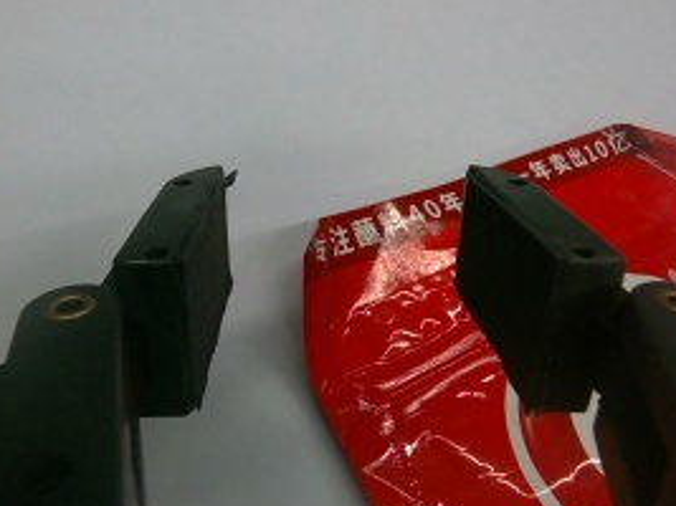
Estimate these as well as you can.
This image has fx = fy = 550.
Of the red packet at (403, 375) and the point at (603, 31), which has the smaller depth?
The red packet at (403, 375), I think.

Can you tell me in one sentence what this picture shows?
A dark two-fingered gripper is held open over a pale surface, with a shiny red packet printed with white Chinese characters lying beneath and beyond its right finger.

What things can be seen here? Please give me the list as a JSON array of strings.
["left gripper finger", "right gripper finger", "shiny red packet with white Chinese text", "pale grey-white surface"]

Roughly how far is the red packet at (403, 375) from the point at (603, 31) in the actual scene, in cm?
About 18.1 cm.

